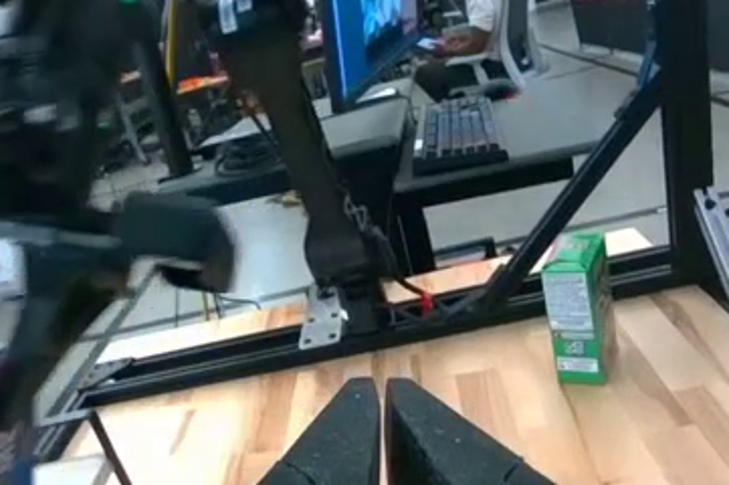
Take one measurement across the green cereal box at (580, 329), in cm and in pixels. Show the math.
Physical span ≈ 13.7 cm
Endpoints: (570, 234), (587, 383)
Span in pixels = √((587 − 570)² + (383 − 234)²) = 150 px
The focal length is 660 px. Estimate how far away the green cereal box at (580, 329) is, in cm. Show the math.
Depth = focal length × physical span / span in pixels = 660 × 13.7 / 150 = 60.3 cm
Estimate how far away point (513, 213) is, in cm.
191.8
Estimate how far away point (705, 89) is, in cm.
62.4
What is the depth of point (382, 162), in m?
1.12
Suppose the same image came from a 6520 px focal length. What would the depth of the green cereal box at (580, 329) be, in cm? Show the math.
Depth = focal length × physical span / span in pixels = 6520 × 13.7 / 150 = 595.5 cm
